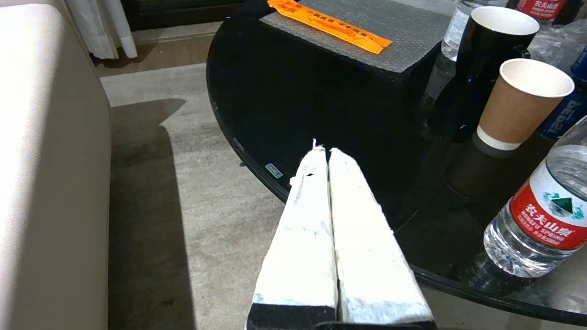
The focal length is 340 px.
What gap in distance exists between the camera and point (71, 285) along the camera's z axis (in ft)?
1.44

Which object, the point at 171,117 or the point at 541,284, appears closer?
the point at 541,284

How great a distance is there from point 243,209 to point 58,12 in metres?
0.57

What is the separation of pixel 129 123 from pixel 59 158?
0.66 m

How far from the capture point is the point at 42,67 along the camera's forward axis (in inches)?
21.19

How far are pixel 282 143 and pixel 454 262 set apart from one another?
235 millimetres

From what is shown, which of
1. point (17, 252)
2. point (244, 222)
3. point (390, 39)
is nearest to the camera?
point (17, 252)

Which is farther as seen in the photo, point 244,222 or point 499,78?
point 244,222

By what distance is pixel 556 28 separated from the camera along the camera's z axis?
1.894 feet

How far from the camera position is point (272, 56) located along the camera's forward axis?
1.913ft

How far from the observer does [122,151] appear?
3.349ft

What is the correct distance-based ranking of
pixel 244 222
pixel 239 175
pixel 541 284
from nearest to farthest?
1. pixel 541 284
2. pixel 244 222
3. pixel 239 175

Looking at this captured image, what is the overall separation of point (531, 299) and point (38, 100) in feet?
2.14

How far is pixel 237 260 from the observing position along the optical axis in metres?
0.79

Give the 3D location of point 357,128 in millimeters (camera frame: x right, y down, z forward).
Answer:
(86, -48, 462)

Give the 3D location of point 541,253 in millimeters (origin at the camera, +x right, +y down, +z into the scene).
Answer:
(211, 75, 283)

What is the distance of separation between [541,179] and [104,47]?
54.90 inches

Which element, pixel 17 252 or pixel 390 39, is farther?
pixel 390 39

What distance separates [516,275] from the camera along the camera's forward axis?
31.5cm

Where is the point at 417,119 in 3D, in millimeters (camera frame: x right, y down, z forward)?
(174, -64, 481)

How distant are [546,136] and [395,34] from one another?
31.9cm

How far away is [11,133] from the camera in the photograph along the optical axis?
1.427ft

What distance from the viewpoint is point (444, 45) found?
601 millimetres
